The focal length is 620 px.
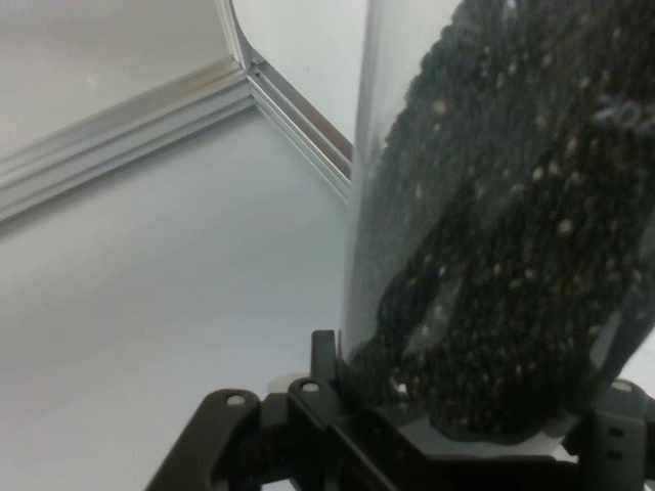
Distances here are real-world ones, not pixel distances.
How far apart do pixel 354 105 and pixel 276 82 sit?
392 millimetres

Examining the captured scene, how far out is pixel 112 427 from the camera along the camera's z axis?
2.058 feet

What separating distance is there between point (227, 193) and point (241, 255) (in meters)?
0.112

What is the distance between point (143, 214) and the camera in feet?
2.681

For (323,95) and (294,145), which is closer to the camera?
(323,95)

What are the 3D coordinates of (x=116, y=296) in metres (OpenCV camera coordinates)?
(-0.249, 0.061, 0.733)

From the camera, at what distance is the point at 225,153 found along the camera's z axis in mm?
884

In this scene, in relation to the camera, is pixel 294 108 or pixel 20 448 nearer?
pixel 20 448

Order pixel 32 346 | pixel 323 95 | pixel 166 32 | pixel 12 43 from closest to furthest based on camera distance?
pixel 323 95 < pixel 32 346 < pixel 12 43 < pixel 166 32

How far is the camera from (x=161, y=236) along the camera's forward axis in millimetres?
788

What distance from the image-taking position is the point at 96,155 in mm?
842

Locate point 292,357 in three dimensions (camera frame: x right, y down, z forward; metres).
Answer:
(-0.038, 0.120, 0.660)

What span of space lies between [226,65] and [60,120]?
249mm

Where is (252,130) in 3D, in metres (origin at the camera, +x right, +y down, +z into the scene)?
(-0.112, -0.169, 0.913)

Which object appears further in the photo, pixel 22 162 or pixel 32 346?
pixel 22 162

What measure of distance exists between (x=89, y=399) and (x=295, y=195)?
1.143 feet

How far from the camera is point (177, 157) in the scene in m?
0.887

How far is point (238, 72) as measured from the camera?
0.918 metres

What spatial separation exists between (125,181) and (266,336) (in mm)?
337

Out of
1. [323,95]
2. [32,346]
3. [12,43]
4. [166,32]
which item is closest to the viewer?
[323,95]

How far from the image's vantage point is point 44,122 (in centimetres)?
88.0

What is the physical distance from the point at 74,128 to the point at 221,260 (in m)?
0.286

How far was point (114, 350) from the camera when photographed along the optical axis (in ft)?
2.249
